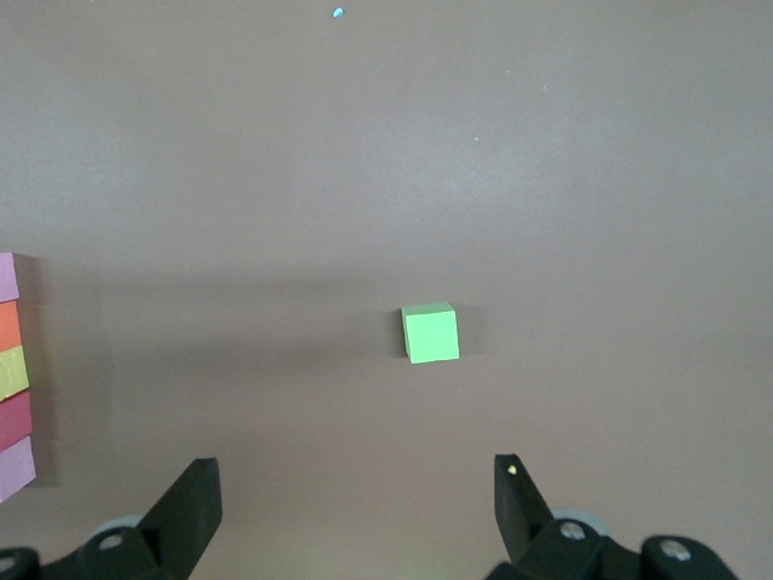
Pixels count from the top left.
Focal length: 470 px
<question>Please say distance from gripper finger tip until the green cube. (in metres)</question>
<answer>0.40 m</answer>
